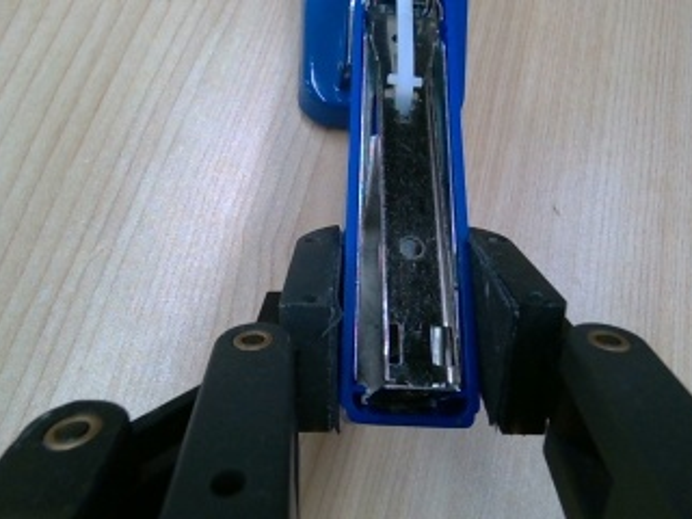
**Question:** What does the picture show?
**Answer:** A black gripper is holding an open blue stapler over a light wood-grain surface.

**Question:** Which of the spot at pixel (x=600, y=390) and the opened blue stapler at (x=409, y=269) is at the greater distance from the camera?
**Answer:** the opened blue stapler at (x=409, y=269)

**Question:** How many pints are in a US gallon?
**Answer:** Eight pints

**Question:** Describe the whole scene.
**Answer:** An opened blue stapler with a metal channel and a white plastic part inside sits between two black gripper fingers. The gripper's jointed arms reach in from the bottom of the view. The background is a pale surface with wood grain.

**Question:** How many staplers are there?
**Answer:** There is one stapler.

